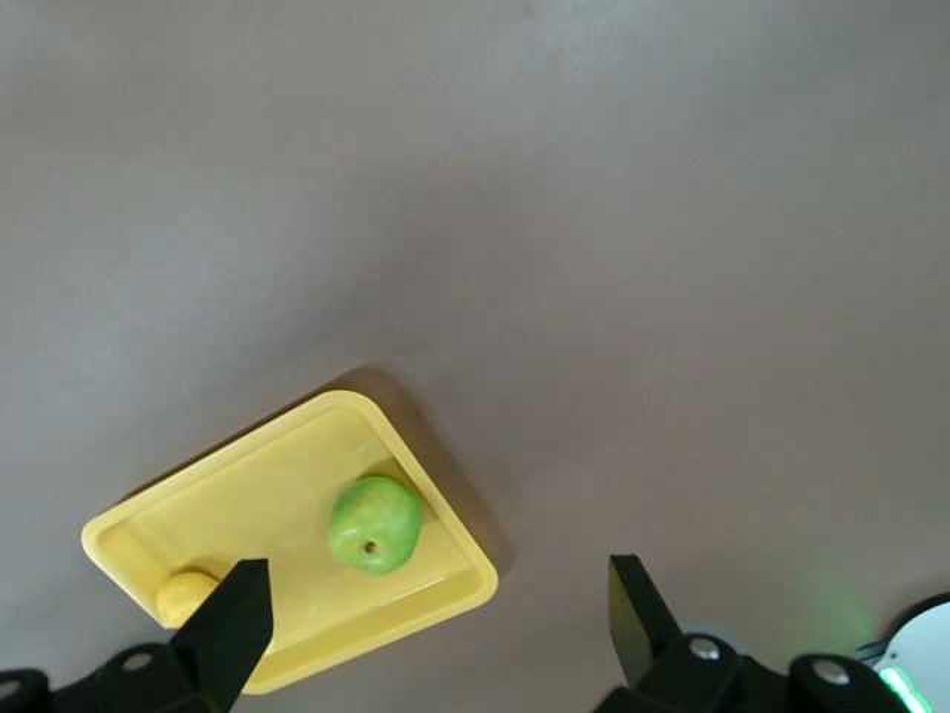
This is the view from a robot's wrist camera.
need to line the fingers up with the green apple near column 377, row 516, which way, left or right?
Left

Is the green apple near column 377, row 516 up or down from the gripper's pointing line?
Down

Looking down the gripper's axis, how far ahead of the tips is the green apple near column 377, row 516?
30.8 cm

